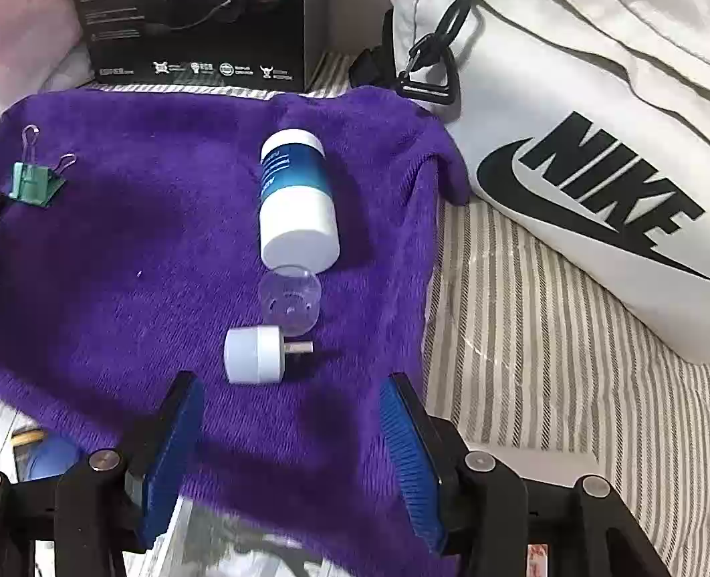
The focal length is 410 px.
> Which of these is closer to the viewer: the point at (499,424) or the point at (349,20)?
The point at (499,424)
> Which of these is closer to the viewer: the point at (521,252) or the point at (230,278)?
The point at (230,278)
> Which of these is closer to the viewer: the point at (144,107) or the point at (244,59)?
The point at (144,107)
